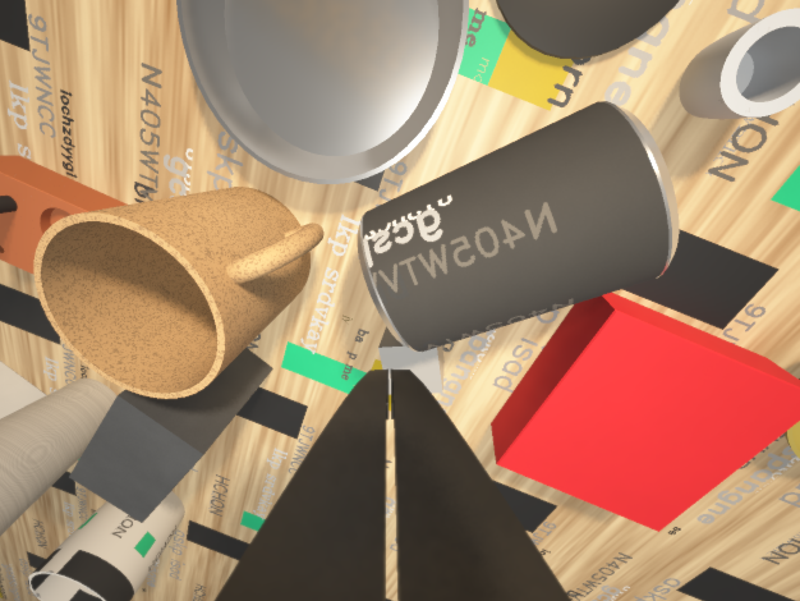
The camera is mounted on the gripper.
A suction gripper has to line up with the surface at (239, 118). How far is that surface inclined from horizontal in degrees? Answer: approximately 57 degrees
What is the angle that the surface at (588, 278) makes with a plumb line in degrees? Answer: approximately 64 degrees
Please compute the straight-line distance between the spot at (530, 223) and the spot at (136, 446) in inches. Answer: approximately 9.0 inches
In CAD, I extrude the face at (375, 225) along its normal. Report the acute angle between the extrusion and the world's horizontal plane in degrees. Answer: approximately 31 degrees
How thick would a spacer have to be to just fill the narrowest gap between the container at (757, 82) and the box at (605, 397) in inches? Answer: approximately 3.3 inches
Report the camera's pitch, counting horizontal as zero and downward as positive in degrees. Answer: approximately 65 degrees
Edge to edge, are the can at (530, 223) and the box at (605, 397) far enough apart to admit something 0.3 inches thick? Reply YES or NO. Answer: YES
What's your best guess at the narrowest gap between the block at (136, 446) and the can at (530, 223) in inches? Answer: approximately 4.8 inches
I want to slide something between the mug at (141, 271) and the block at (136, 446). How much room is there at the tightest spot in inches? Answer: approximately 1.0 inches
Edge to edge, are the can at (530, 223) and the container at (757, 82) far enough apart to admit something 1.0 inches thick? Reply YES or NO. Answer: YES
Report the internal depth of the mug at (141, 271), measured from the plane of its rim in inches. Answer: approximately 3.4 inches
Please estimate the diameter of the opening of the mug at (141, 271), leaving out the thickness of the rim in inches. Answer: approximately 3.0 inches
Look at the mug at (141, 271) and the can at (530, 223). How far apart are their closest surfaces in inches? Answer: approximately 0.7 inches
